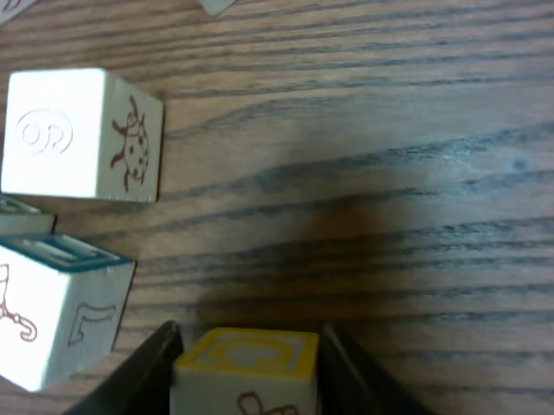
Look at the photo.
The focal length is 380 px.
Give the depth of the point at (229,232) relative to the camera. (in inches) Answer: 4.2 inches
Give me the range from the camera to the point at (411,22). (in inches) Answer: 3.9 inches
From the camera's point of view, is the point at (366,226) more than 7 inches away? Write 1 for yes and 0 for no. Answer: 0
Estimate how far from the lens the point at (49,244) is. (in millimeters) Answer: 100 millimeters
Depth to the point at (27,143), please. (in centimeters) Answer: 8.7 centimeters
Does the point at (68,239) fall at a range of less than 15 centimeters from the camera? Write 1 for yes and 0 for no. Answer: 1
